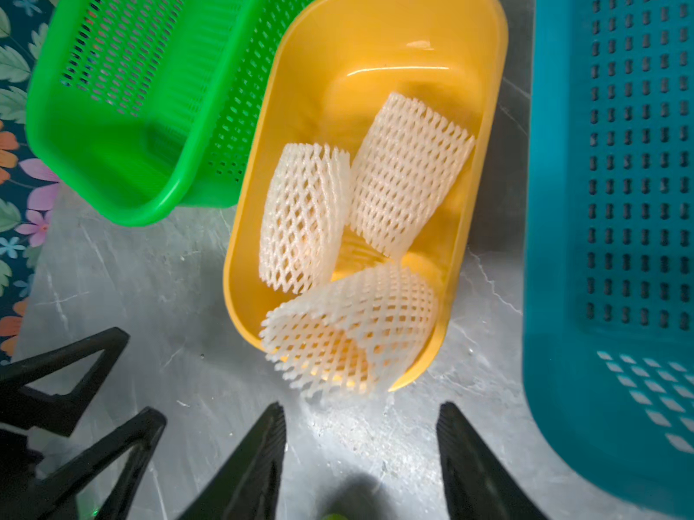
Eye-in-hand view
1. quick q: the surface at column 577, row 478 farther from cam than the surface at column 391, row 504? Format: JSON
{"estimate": false}
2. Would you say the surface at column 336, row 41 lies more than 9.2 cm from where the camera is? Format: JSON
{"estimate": true}
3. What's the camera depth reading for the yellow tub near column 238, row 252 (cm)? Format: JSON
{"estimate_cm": 21.9}
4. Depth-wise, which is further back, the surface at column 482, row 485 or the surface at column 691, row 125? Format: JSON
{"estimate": "surface at column 691, row 125"}
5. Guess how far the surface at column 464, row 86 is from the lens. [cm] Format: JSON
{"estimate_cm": 22.2}
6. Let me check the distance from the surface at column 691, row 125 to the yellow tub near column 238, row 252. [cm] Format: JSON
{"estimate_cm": 30.1}
